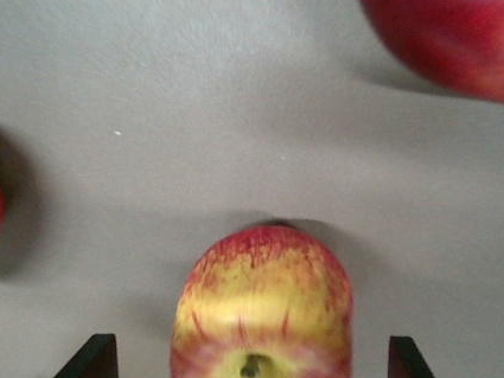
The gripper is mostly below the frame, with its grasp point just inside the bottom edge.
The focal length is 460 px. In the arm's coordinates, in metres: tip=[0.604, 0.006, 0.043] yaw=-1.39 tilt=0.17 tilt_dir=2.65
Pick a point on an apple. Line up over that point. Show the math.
Apple: at (261, 356)
Spot straight below the gripper: (252, 361)
Error right in the picture ≈ 0.005 m
Error up in the picture ≈ 0.011 m
Picture right, in the arm's axes = (cos(yaw), sin(yaw)) = (cos(-1.39), sin(-1.39)) = (0.180, -0.984)
Picture up, in the arm's axes = (-sin(yaw), cos(yaw)) = (0.984, 0.180)
Move = error right · picture right + error up · picture up = 0.005 · (0.180, -0.984) + 0.011 · (0.984, 0.180) = (0.012, -0.003) m
New position = tip + move = (0.604, 0.006) + (0.012, -0.003) = (0.616, 0.003) m
Distance to move = √(0.012² + (-0.003)²) = 0.012 m
Already lined up (within 0.02 m)? 0.012 < 0.02, so yes
